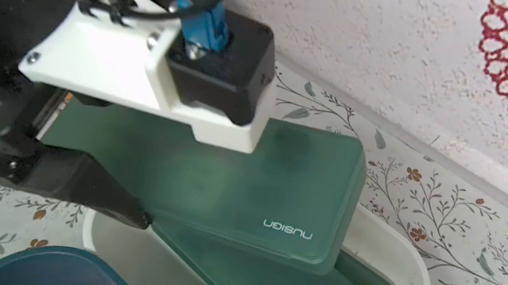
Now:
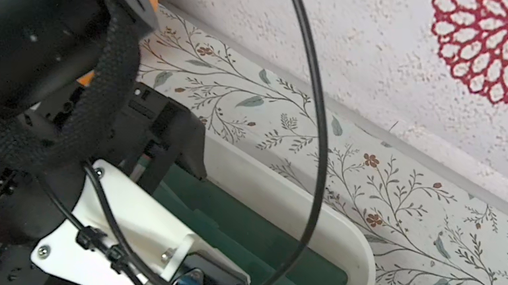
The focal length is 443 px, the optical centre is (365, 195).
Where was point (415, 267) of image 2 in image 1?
[459, 283]
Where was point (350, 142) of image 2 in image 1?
[393, 156]
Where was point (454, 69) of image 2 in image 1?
[500, 86]
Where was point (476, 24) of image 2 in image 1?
out of view
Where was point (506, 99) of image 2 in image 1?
out of view
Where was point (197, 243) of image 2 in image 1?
moved
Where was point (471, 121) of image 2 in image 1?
out of view
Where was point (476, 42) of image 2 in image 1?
out of view
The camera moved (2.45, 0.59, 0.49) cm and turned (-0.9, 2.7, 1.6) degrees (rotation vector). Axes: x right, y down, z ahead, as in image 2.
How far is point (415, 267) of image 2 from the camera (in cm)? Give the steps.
In image 1: (459, 283)
Lens distortion: small, but non-square pixels can throw off triangulation
Depth by eye ≈ 43.4 cm
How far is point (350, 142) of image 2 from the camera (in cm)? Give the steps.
In image 1: (393, 156)
Lens distortion: small
Without the rotation = (393, 156) rotated by (0.9, -2.7, -1.6) degrees = (371, 149)
Shift in x = 371 - 350 = 21 px
Pixels from centre = 371 - 365 = 6 px
Depth = (focal length × move right - pixels from centre × move ahead) / shift = (443 × 2.45 - 6 × 0.49) / 21 = (1085.35 - 2.94) / 21 = 1082.41 / 21 = 51.5 cm
